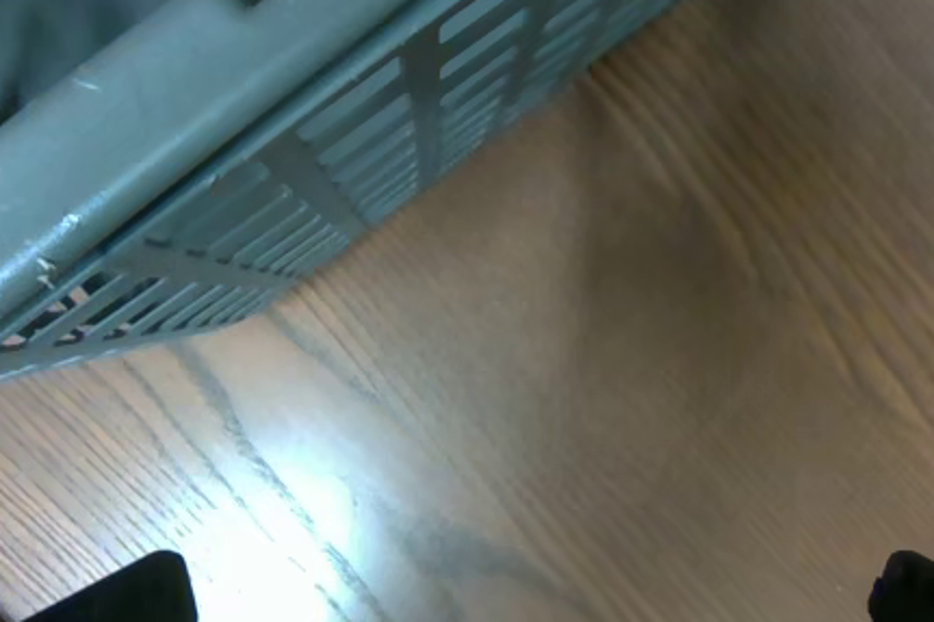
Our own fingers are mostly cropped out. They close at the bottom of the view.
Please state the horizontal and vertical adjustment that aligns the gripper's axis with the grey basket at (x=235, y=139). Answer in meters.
0.051 meters to the left / 0.051 meters up

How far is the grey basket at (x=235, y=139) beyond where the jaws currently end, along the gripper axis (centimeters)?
5.6 centimeters

